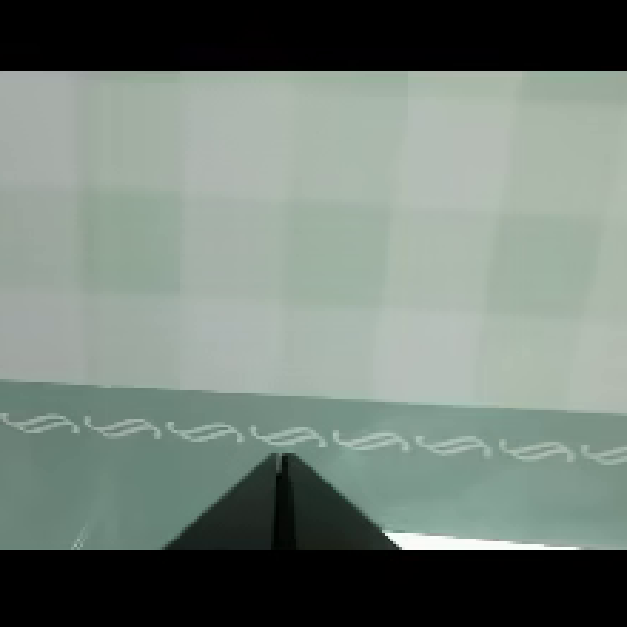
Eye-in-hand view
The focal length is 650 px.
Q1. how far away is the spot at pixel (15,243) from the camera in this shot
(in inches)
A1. 11 inches

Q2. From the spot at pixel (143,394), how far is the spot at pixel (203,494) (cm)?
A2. 6 centimetres

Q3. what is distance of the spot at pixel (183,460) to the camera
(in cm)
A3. 30 centimetres

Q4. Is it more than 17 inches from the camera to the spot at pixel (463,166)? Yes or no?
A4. no

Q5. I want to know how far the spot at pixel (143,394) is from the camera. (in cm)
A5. 29 centimetres

